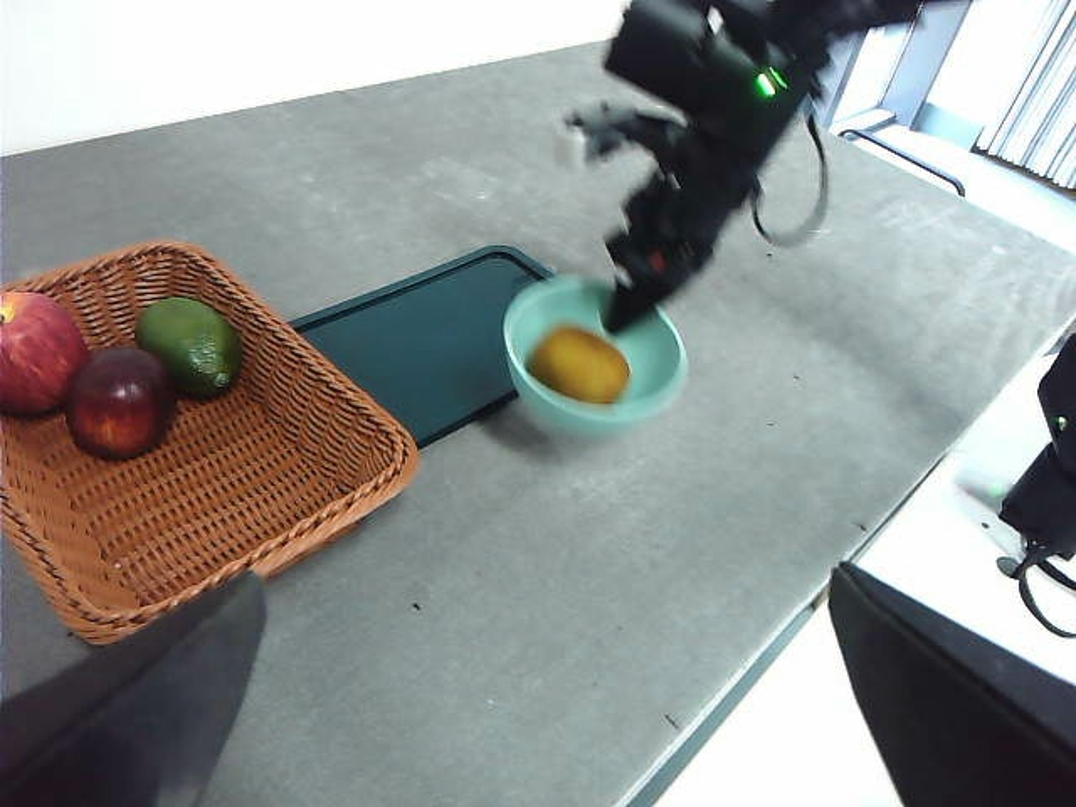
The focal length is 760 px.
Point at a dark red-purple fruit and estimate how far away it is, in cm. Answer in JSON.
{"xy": [116, 400], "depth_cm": 44.9}
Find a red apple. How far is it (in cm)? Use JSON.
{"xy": [34, 350], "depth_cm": 45.6}
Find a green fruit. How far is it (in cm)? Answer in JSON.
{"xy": [192, 343], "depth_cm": 49.4}
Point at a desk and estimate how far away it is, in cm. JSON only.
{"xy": [555, 557], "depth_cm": 48.9}
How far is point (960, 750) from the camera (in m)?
0.09
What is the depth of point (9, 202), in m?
0.67
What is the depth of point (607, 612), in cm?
46.6
